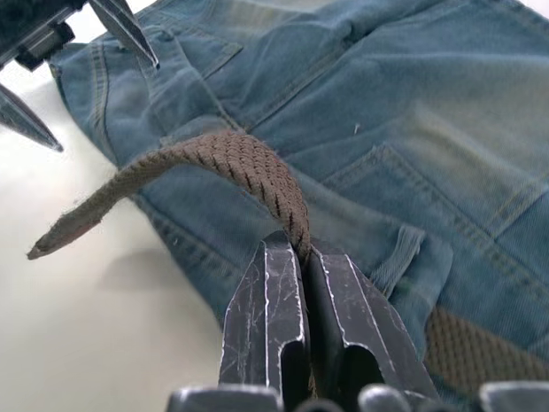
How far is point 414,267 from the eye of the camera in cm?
18.6

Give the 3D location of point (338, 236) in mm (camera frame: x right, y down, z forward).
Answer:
(37, 18, 203)

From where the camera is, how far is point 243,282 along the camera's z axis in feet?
0.238

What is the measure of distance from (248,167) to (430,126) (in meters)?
0.201

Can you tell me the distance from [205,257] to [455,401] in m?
0.153

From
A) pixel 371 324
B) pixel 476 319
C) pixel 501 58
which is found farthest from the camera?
pixel 501 58

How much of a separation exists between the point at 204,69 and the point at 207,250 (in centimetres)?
18.6

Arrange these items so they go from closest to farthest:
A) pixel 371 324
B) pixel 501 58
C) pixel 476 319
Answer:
pixel 371 324, pixel 476 319, pixel 501 58

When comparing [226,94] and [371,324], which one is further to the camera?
[226,94]

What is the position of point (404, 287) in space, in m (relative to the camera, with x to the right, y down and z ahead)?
(0.066, 0.042, 0.178)

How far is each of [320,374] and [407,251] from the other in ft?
0.471

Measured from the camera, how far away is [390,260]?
189 millimetres

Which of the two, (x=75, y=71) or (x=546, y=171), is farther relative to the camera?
(x=75, y=71)

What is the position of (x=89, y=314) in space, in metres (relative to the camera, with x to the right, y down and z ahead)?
(-0.114, 0.067, 0.213)

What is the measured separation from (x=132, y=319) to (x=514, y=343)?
20.9 centimetres

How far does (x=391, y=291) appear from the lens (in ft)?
0.582

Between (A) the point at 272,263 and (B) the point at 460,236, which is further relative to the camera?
(B) the point at 460,236

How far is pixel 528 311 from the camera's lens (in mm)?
181

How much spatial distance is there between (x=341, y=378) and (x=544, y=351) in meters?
0.168

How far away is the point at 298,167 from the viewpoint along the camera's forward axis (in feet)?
0.777

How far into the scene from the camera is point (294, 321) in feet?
0.198

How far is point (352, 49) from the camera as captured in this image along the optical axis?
31.0 cm

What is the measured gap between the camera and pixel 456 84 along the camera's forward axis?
276 mm
